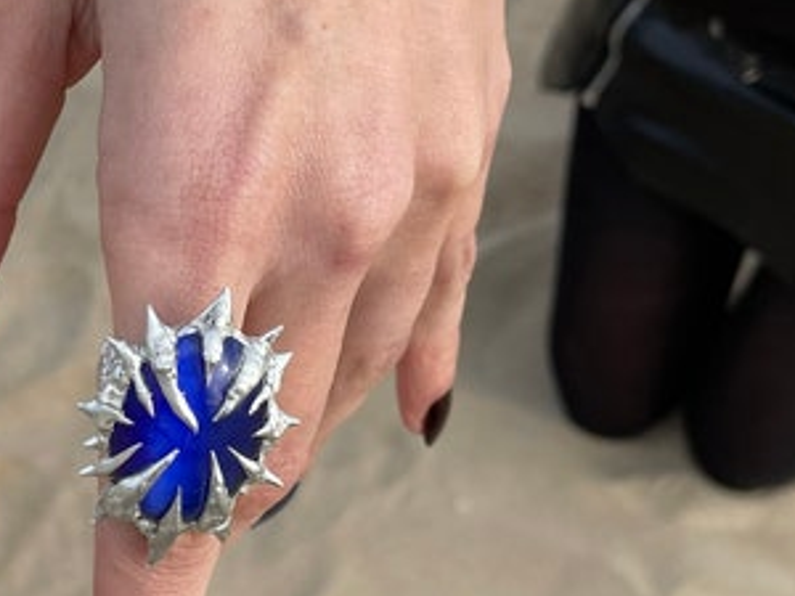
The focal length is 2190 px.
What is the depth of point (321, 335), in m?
0.32
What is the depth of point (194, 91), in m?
0.29
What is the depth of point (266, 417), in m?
0.31
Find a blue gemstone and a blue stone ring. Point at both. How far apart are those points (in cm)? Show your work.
Blue gemstone: pixel (184, 435), depth ≈ 31.2 cm
Blue stone ring: pixel (184, 425), depth ≈ 30.9 cm
Offset in the image plane ≈ 0.2 cm
Depth offset = 31.2 - 30.9 = 0.3 cm
Total distance = √(offset in the image plane² + depth offset²) = √(0.2² + 0.3²) = 0.4 cm
